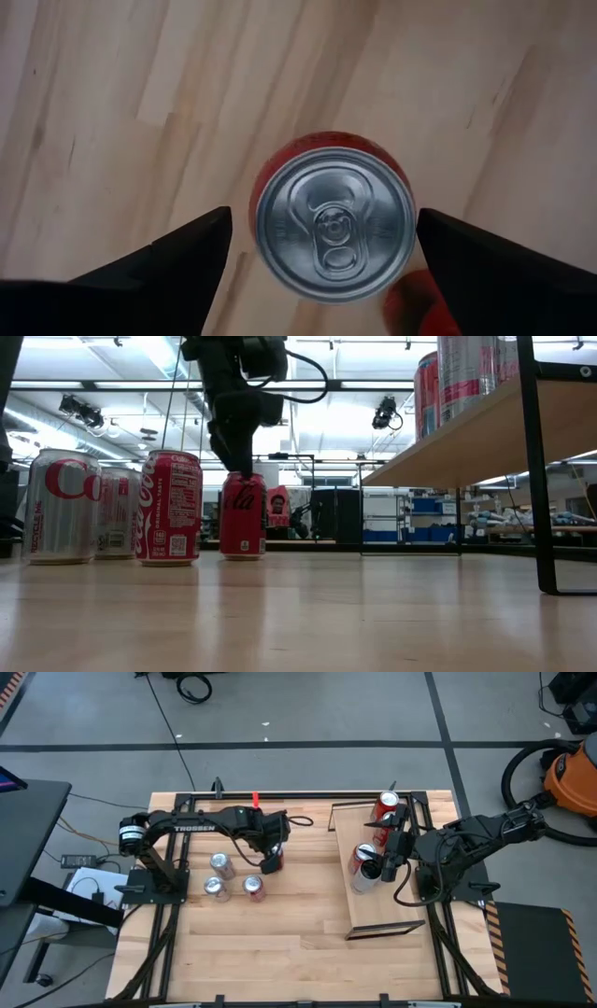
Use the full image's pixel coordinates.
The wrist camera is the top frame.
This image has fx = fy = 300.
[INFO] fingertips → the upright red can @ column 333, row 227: 6 millimetres.
